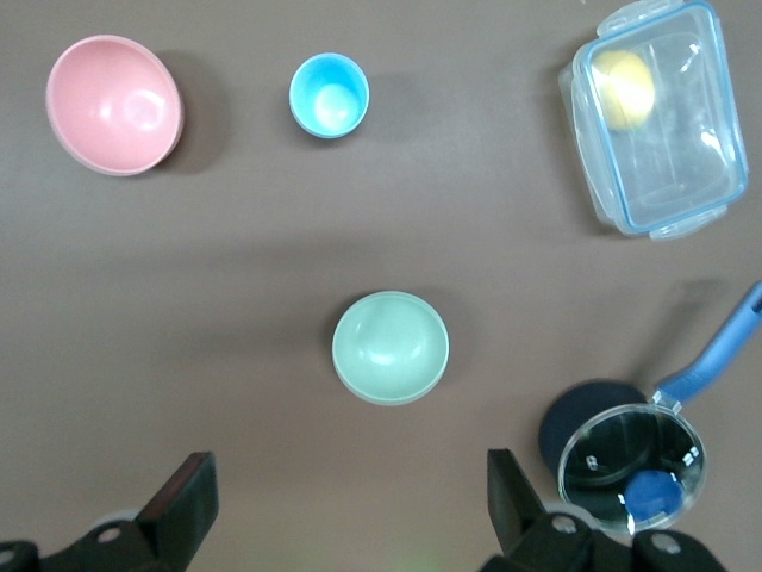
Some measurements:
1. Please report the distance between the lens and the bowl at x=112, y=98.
51.0 centimetres
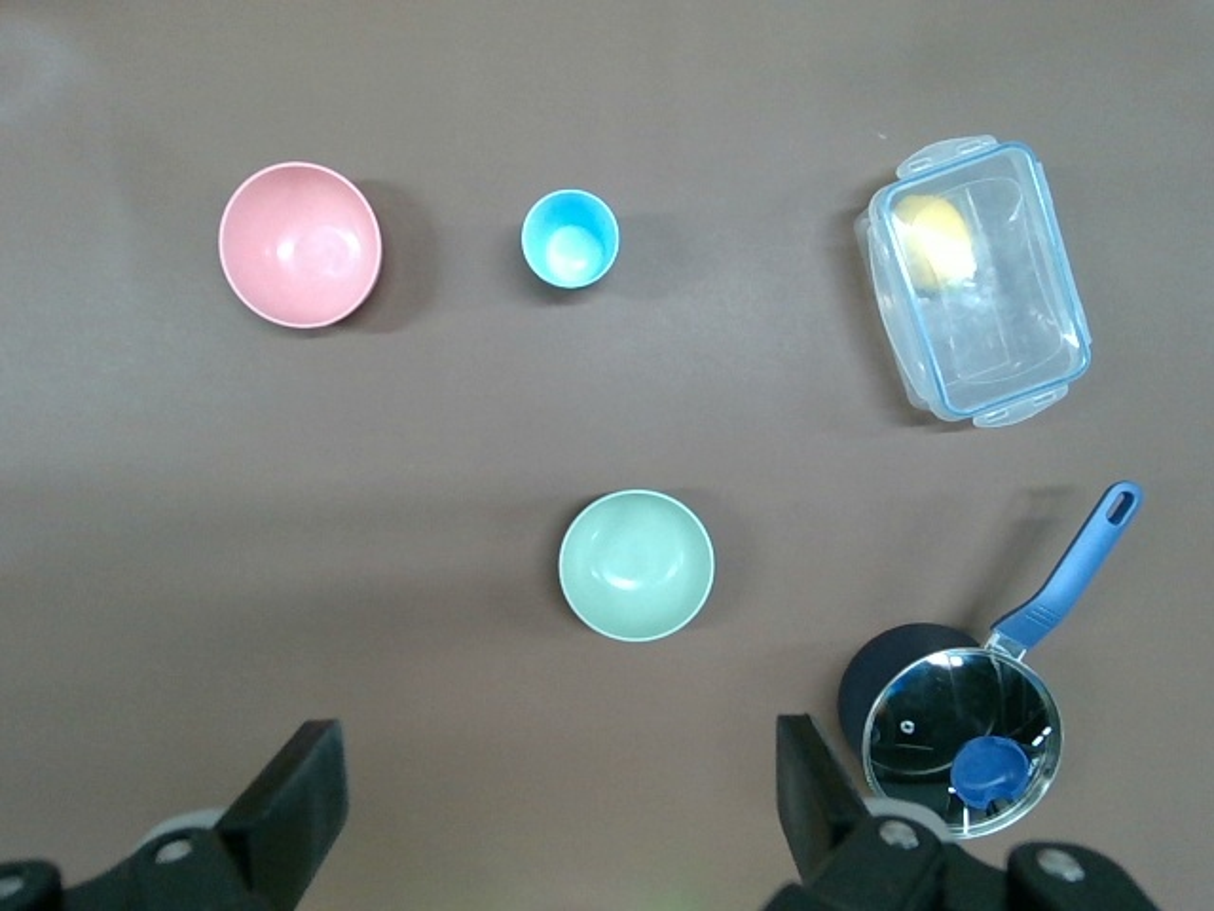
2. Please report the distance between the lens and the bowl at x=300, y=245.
65.0 centimetres
